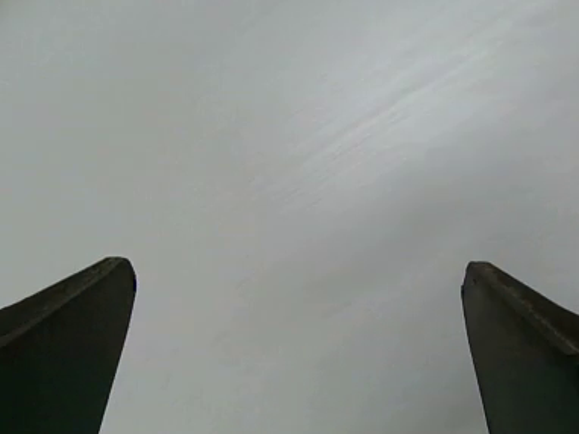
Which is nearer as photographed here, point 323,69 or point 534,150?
point 534,150

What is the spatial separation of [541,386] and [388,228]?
27.0 centimetres

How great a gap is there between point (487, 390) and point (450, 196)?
23.4 centimetres

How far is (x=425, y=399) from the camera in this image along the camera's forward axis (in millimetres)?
363

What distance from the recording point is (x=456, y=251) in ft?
1.153

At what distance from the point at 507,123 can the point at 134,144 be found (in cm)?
25.1

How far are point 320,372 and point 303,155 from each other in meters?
0.140

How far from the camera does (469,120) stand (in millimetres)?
344

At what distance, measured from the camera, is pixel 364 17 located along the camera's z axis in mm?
362

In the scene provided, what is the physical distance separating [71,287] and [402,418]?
0.961 feet

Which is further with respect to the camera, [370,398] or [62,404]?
[370,398]

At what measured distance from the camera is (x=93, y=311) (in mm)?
128

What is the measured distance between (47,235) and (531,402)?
0.420 metres

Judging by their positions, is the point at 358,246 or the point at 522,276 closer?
the point at 522,276

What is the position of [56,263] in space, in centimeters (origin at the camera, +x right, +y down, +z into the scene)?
(-17.5, 3.5, 45.5)

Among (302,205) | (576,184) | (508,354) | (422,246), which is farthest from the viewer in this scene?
(302,205)

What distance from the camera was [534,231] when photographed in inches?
13.20

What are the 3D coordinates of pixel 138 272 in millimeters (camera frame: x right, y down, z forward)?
(-107, 39, 429)

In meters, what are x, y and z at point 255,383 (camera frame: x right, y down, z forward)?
(-0.022, 0.111, 0.402)

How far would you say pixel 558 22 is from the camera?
0.324 metres

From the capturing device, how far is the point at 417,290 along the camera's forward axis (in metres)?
0.361

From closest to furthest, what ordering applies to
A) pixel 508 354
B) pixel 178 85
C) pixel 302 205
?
pixel 508 354 < pixel 302 205 < pixel 178 85

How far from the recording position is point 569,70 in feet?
1.062
